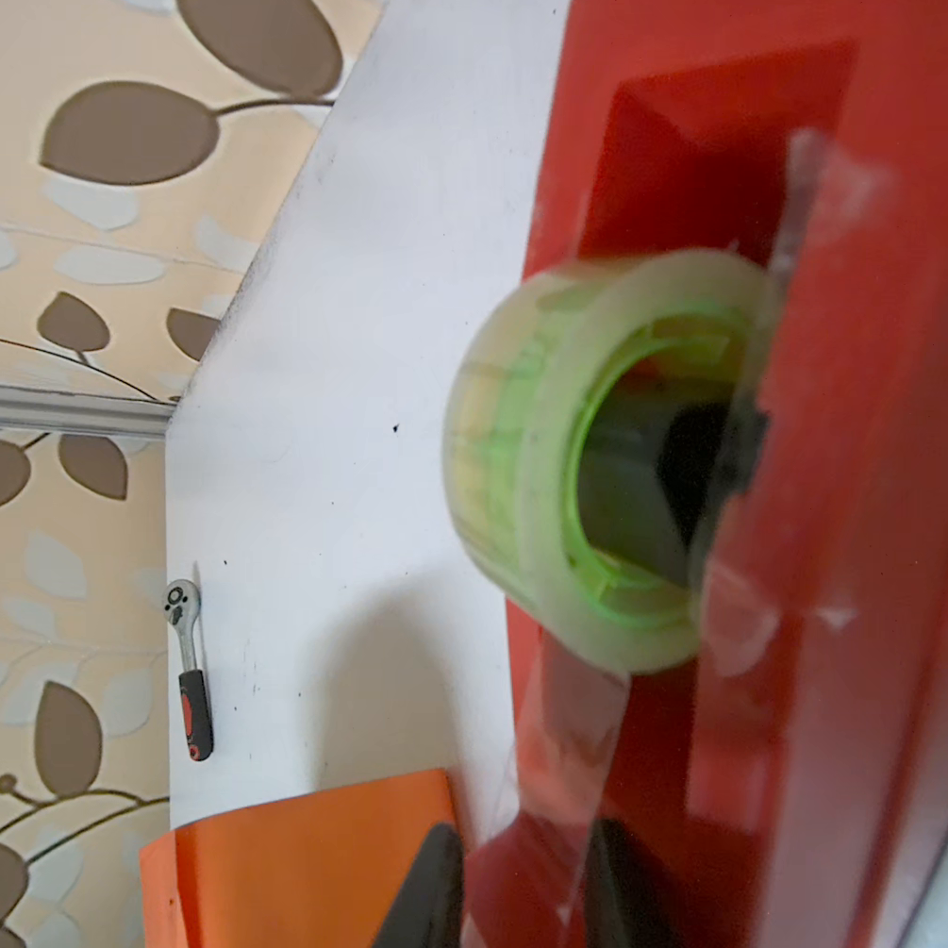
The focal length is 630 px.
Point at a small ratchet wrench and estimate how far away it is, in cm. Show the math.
Position in the image: (179, 594)
Endpoints: (179, 579), (198, 760)
Size in the image = √((198 − 179)² + (760 − 579)²) = 182 px
Real size ≈ 14.5 cm
Distance from the camera = focal length × real size / size in the image = 630 × 14.5 / 182 = 50.2 cm
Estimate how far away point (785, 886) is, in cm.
7.2
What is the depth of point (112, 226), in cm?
44.8
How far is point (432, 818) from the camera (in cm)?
20.6
